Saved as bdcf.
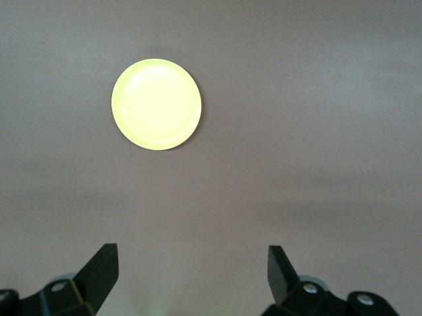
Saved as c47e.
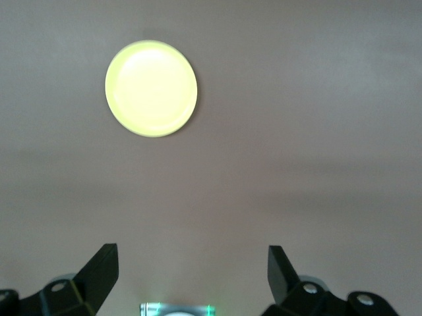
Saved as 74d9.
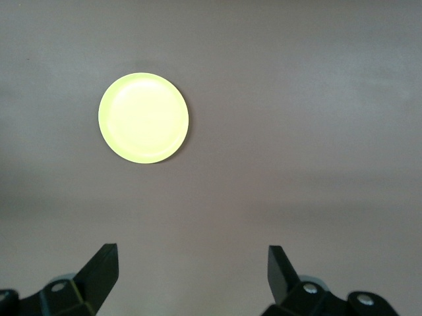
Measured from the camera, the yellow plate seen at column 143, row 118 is 53.3 centimeters away.
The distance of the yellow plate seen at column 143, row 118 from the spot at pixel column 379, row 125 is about 50.1 centimeters.
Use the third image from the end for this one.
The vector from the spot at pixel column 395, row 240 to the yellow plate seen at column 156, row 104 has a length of 62.8 centimeters.
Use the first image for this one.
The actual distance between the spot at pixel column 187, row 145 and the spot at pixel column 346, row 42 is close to 38.8 centimeters.
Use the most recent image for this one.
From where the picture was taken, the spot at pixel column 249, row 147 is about 54.8 centimeters away.
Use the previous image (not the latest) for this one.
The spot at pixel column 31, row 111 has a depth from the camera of 53.7 centimeters.
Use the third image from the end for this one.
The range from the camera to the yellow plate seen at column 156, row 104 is 53.4 centimeters.
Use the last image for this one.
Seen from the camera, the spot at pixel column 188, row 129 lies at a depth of 54.1 centimeters.
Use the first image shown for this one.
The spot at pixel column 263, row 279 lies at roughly 61.7 centimeters from the camera.
